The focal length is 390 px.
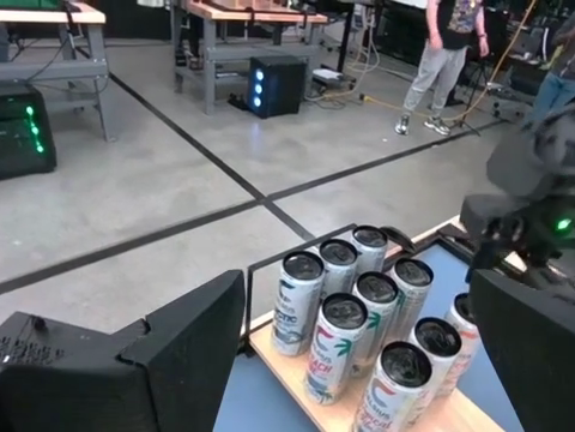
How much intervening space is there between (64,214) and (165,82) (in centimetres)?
227.1

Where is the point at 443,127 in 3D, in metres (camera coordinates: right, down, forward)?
(1.512, -0.851, 3.627)

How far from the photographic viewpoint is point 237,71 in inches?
140.32

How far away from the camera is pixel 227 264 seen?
1927 millimetres

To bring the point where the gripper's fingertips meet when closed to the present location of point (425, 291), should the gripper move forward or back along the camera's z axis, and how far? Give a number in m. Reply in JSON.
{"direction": "forward", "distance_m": 0.374}

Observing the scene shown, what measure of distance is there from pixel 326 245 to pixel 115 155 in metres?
2.570

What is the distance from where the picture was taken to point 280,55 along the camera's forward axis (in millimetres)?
3323

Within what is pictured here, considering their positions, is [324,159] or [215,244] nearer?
[215,244]

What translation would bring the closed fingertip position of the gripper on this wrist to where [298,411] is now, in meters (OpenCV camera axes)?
(-0.003, 0.257, 0.439)

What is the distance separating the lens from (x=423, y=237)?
0.889 m

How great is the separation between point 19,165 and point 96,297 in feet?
3.826

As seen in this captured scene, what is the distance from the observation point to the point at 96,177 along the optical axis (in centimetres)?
249.3

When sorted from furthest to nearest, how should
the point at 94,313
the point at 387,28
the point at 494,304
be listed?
the point at 387,28 → the point at 94,313 → the point at 494,304

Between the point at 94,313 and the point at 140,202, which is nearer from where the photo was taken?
the point at 94,313

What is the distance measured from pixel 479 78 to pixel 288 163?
2652 mm

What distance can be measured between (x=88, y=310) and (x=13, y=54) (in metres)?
1.906

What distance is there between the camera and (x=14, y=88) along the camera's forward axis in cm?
225.5

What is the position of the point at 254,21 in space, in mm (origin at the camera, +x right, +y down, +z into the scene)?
(-234, -1417, 2857)

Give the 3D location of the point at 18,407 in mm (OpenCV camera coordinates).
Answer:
(-26, 19, 40)

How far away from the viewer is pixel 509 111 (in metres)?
4.281

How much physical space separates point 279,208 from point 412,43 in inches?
143.85

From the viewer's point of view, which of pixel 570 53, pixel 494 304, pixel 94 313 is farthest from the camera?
pixel 570 53

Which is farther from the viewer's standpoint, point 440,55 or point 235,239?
point 440,55

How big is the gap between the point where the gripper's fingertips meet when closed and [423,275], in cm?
41.9

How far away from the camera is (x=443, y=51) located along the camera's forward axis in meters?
2.875

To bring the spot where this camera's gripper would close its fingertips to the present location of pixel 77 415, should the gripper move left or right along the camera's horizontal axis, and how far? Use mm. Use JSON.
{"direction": "left", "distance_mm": 45}

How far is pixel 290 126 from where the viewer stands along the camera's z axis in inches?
132.79
